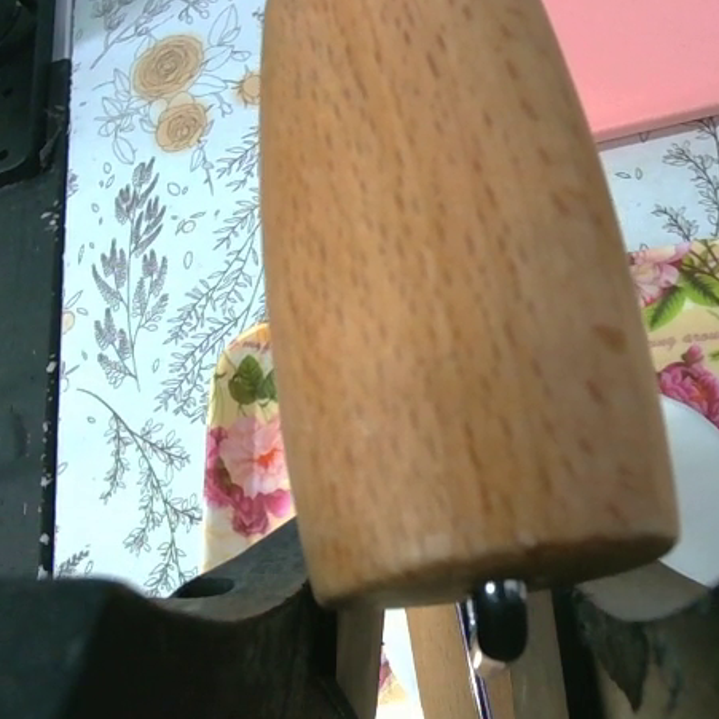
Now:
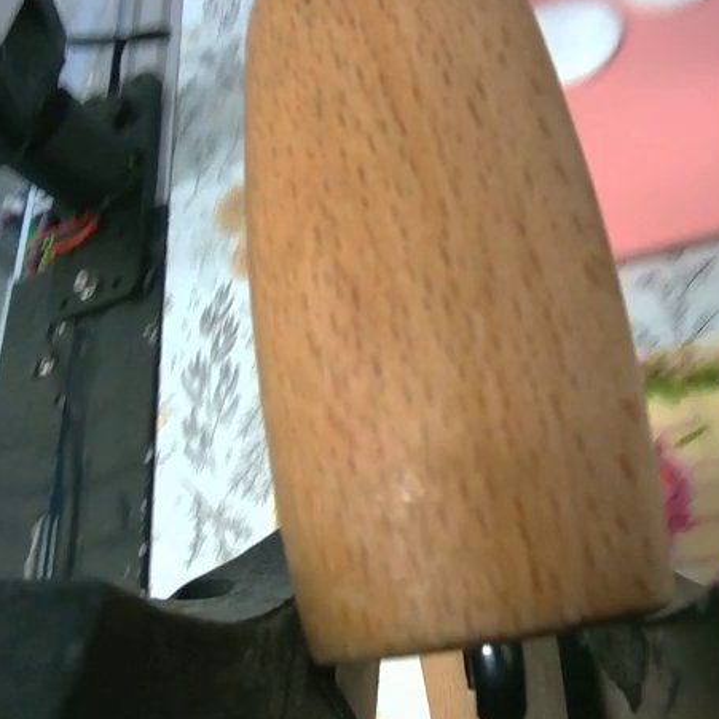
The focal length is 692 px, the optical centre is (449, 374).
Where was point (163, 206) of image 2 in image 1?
[63, 61]
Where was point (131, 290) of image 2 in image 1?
[23, 164]
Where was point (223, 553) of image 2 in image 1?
[151, 487]
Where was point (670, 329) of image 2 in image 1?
[707, 216]
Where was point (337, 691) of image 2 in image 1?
on the gripper
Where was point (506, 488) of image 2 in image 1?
moved
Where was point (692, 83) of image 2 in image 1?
out of view
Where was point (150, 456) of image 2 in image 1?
[53, 367]
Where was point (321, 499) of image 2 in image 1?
moved
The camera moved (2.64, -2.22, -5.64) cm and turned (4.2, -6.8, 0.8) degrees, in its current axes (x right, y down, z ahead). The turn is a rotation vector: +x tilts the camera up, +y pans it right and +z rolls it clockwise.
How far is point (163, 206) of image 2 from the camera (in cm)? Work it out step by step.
Match in image 1: (63, 61)
Lens distortion: small
Without the rotation = (63, 61) rotated by (-4.2, 6.8, -0.8) degrees = (170, 140)
Parallax in y = 140 - 206 = -66 px
Pixels from centre = 140 - 374 = -234 px
Depth = (focal length * move down - pixels from centre * move ahead) / parallax = (692 * (-2.22) - (-234) * (-5.64)) / (-66) = (-1536.24 - 1319.76) / (-66) = -2856 / (-66) = 43.3 cm
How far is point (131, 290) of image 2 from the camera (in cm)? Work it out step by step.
Match in image 1: (23, 164)
Lens distortion: small
Without the rotation = (23, 164) rotated by (-4.2, 6.8, -0.8) degrees = (133, 234)
Parallax in y = 234 - 290 = -56 px
Pixels from centre = 234 - 374 = -140 px
Depth = (focal length * move down - pixels from centre * move ahead) / parallax = (692 * (-2.22) - (-140) * (-5.64)) / (-56) = (-1536.24 - 789.6) / (-56) = -2325.84 / (-56) = 41.5 cm
